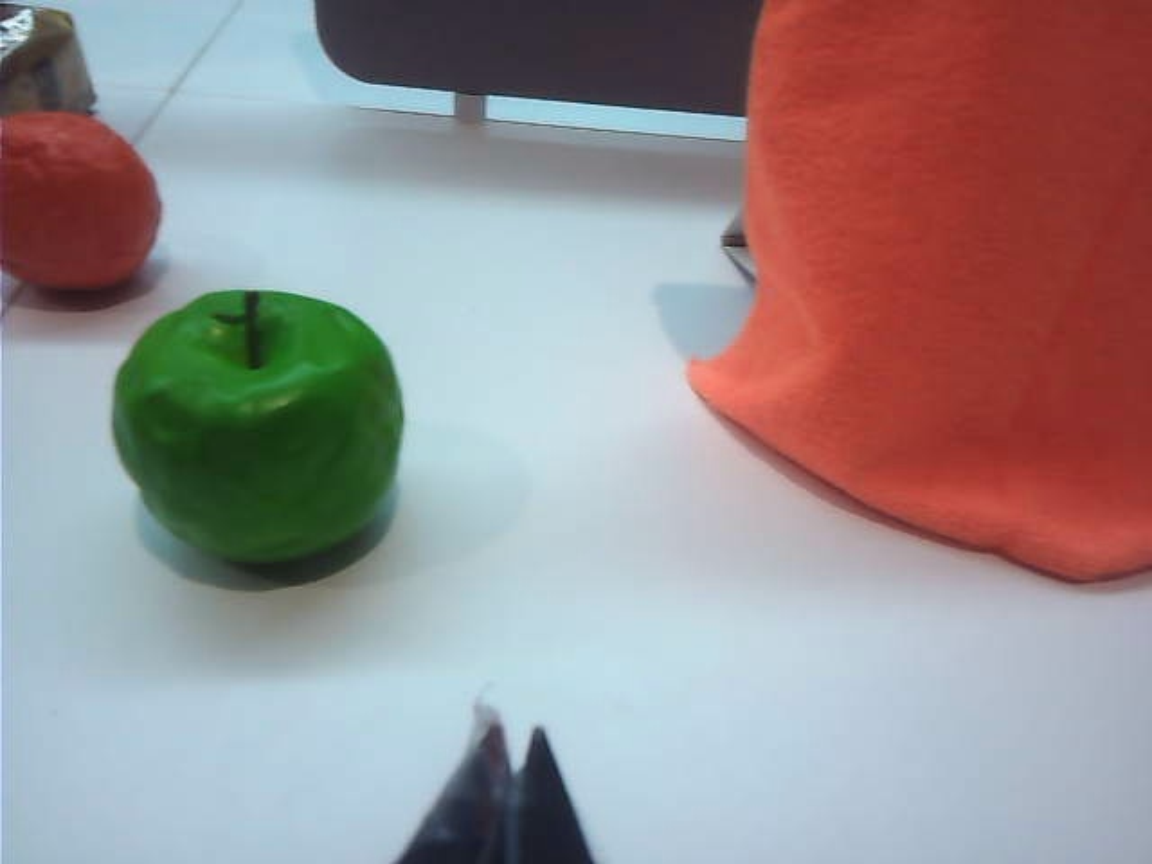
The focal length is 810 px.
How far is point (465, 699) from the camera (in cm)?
23.0
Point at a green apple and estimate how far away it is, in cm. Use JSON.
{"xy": [258, 427], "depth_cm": 21.5}
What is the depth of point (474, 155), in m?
0.55
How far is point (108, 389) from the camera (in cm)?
31.5
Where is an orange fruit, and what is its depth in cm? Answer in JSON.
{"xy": [72, 198], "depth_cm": 32.3}
